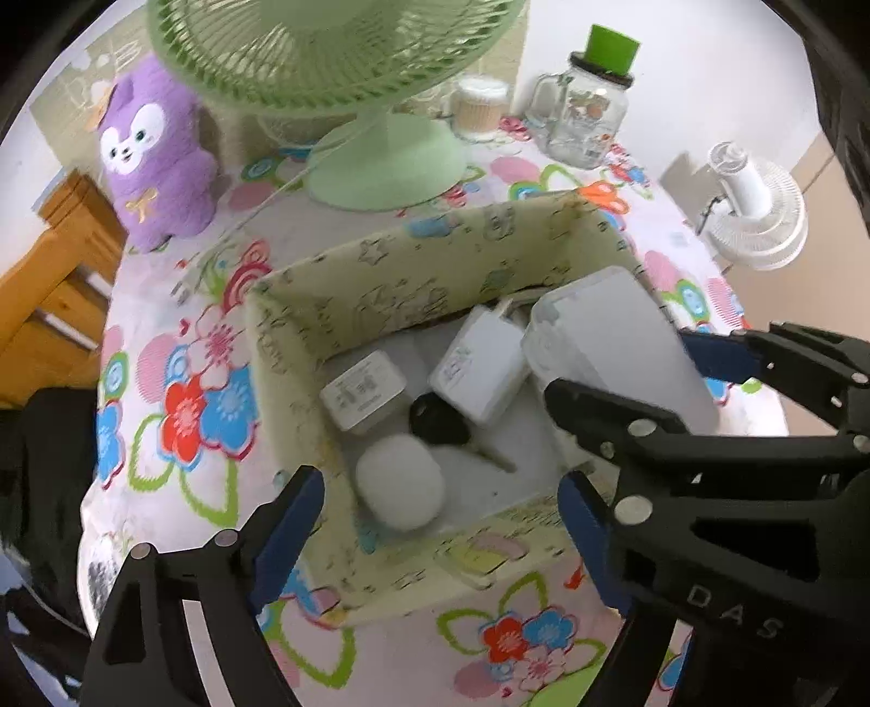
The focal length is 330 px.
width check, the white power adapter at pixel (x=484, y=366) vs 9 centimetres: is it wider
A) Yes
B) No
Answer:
B
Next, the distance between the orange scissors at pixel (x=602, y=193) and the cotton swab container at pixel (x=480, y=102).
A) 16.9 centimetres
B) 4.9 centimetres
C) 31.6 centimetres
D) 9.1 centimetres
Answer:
A
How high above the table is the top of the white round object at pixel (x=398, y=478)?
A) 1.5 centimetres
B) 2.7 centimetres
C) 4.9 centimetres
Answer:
B
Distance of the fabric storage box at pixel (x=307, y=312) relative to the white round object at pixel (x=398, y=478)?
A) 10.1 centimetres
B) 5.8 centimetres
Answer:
A
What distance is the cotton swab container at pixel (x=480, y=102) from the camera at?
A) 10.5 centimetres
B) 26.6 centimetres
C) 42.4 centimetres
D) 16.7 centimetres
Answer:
B
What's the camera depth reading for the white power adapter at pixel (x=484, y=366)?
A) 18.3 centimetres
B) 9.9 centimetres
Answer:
A
